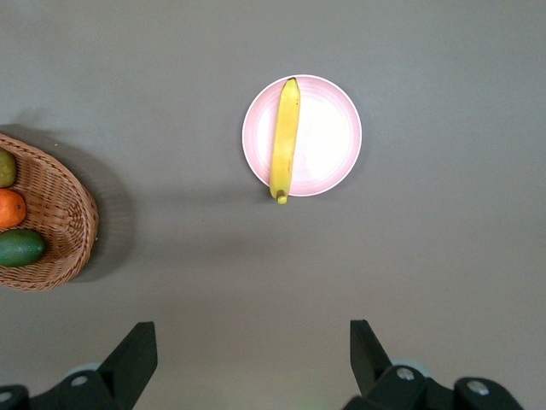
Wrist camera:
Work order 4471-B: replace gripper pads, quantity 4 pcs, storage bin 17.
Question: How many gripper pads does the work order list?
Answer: 4 pcs

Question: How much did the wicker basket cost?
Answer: I can't tell the basket's price from the photo.

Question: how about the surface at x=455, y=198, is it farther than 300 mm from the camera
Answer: Yes.

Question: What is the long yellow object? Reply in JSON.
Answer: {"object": "banana"}

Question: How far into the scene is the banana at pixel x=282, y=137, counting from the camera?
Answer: 529 mm.

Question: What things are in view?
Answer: A banana on a pink plate, a wicker basket holding an orange fruit and two green items, and two black gripper fingers are in view.

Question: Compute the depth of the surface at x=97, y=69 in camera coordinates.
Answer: 555 mm.

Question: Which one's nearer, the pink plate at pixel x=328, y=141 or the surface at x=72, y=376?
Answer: The surface at x=72, y=376.

